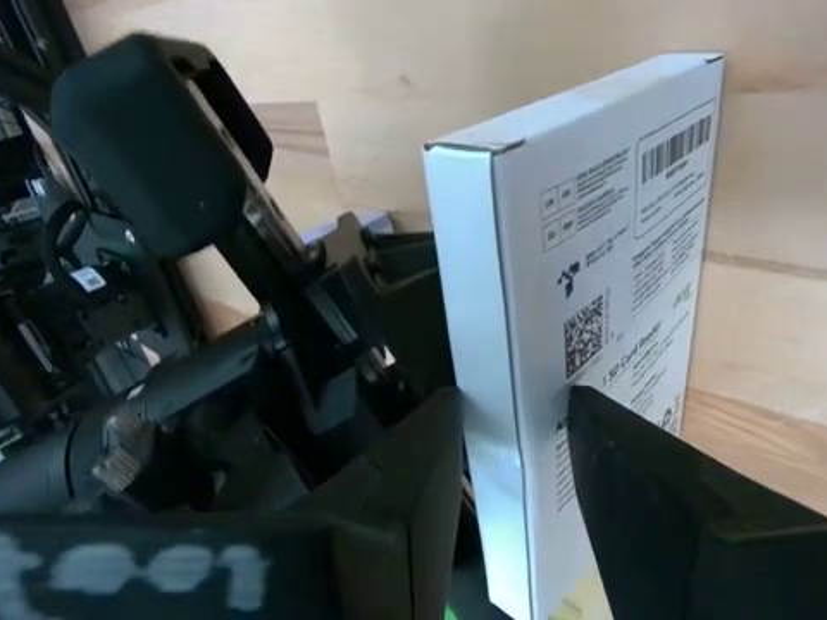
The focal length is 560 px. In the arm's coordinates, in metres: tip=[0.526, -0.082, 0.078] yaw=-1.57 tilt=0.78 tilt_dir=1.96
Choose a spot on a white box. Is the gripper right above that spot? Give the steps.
White box: pixel (595, 310)
Spot straight below the gripper: (645, 305)
Gap right in the picture ≈ 0.003 m
Gap up in the picture ≈ 0.017 m
Picture right, in the arm's axes = (cos(yaw), sin(yaw)) = (cos(-1.57), sin(-1.57)) = (0.001, -1.000)
Picture up, in the arm's axes = (-sin(yaw), cos(yaw)) = (1.000, 0.001)
Move = gap right × picture right + gap up × picture up = 0.003 × (0.001, -1.000) + 0.017 × (1.000, 0.001) = (0.017, -0.003) m
Target = tip + move = (0.526, -0.082) + (0.017, -0.003) = (0.543, -0.085) m
Distance to move = √(0.017² + (-0.003)²) = 0.017 m
Lined up (within 0.02 m)? 0.017 < 0.02, so yes
